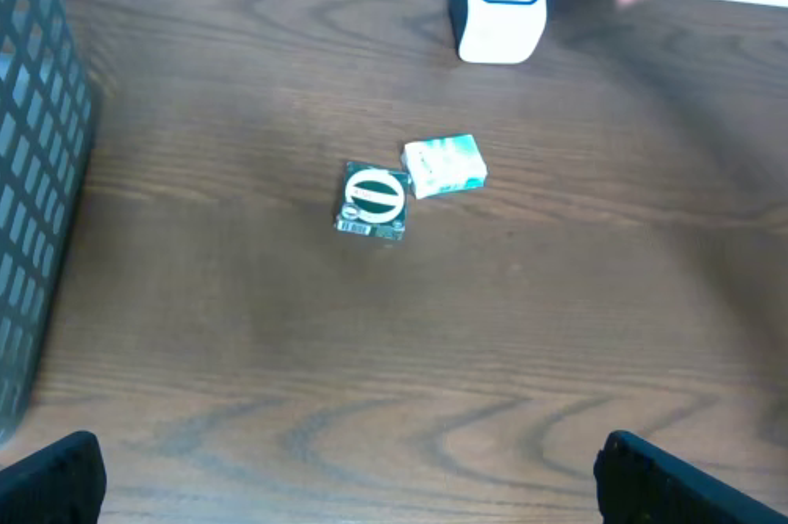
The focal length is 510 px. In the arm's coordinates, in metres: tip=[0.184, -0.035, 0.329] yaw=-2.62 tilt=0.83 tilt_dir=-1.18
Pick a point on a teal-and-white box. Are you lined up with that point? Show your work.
Teal-and-white box: pixel (445, 163)
Spot straight below the gripper: (282, 473)
Error right in the picture ≈ 0.139 m
Error up in the picture ≈ 0.282 m
Picture right, in the arm's axes = (cos(yaw), sin(yaw)) = (cos(-2.62), sin(-2.62)) = (-0.867, -0.498)
Picture up, in the arm's axes = (-sin(yaw), cos(yaw)) = (0.498, -0.867)
Move = error right × picture right + error up × picture up = 0.139 × (-0.867, -0.498) + 0.282 × (0.498, -0.867) = (0.020, -0.314) m
New position = tip + move = (0.184, -0.035) + (0.020, -0.314) = (0.204, -0.349) m
Length of the move = √(0.020² + (-0.314)²) = 0.315 m
Lined up (within 0.02 m)? 0.315 ≥ 0.02, so no
